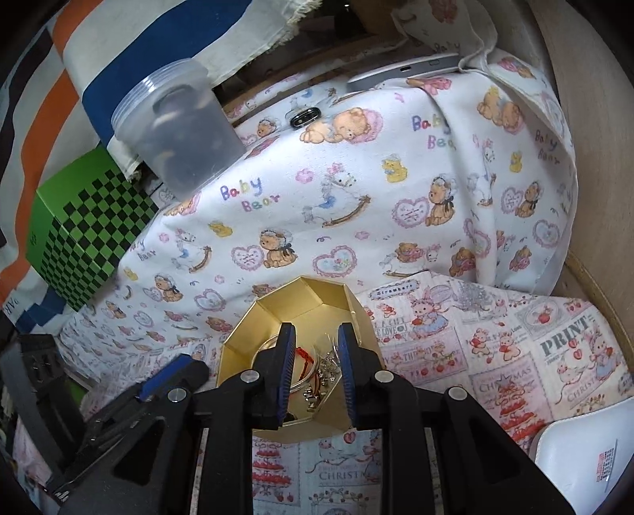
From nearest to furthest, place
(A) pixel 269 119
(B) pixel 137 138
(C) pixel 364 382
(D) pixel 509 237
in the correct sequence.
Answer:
(C) pixel 364 382, (B) pixel 137 138, (D) pixel 509 237, (A) pixel 269 119

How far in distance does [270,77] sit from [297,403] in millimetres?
319

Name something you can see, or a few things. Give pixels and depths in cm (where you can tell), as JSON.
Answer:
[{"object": "green checked box", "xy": [87, 238]}, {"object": "jewelry", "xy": [321, 372], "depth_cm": 16.5}]

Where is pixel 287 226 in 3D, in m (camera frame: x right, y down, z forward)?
(-0.021, -0.029, 0.171)

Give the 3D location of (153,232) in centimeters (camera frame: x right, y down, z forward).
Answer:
(-14.1, -3.0, 17.4)

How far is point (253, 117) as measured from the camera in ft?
0.69

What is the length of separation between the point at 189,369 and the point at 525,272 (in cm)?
32.8

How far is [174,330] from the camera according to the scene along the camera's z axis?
273 millimetres

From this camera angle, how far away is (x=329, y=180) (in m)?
0.14

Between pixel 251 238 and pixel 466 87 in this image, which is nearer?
pixel 466 87

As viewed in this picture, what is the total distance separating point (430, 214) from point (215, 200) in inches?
5.95

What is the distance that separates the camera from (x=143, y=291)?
22.1cm

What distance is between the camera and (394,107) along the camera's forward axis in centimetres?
11.4

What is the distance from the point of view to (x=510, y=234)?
0.558 feet

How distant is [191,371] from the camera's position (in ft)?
0.47

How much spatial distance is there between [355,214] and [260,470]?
0.20 metres

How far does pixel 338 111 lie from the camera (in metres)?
0.12

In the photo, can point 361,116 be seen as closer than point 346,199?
Yes
